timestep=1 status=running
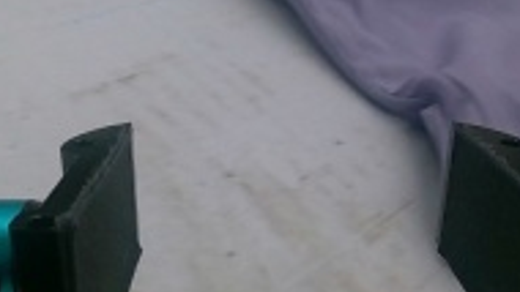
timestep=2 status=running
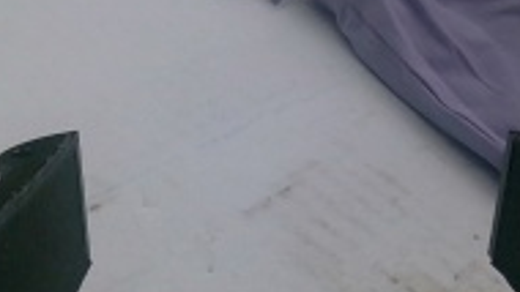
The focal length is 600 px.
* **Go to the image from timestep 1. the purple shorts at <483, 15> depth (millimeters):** 317
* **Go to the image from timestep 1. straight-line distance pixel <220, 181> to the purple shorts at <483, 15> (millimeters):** 198
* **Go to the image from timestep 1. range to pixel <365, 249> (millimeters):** 185
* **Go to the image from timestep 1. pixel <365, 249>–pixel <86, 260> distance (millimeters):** 122
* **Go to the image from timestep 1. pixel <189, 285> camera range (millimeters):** 159
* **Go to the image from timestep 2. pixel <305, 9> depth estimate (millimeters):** 362
